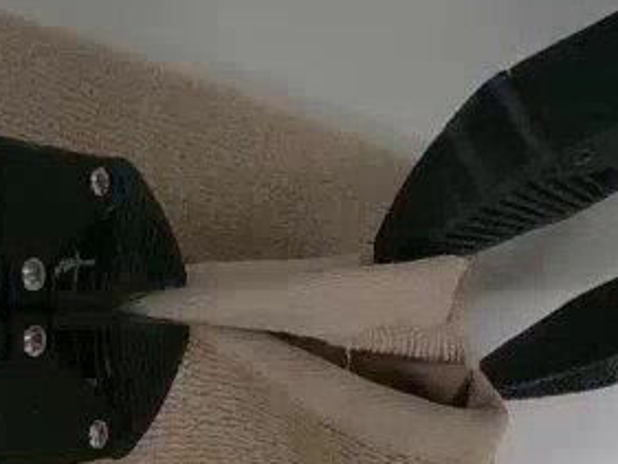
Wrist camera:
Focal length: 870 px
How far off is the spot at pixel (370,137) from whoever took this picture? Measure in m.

0.301

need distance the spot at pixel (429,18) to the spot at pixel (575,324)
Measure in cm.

11.6

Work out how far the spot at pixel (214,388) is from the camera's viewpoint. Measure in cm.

26.2

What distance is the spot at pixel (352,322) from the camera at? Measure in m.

0.227

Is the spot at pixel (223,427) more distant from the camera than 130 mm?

Yes

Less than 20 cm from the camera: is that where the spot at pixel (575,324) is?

No

